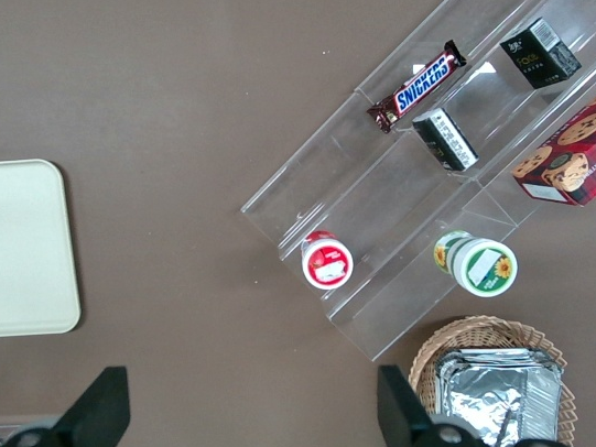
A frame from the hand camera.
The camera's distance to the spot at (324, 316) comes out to 0.66 m.
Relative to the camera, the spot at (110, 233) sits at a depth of 0.62 m.
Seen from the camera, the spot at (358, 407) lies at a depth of 0.68 m.
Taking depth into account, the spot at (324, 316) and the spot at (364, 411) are 0.16 m apart.
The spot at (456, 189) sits 0.61 m from the camera.
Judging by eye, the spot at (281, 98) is 0.60 m from the camera.
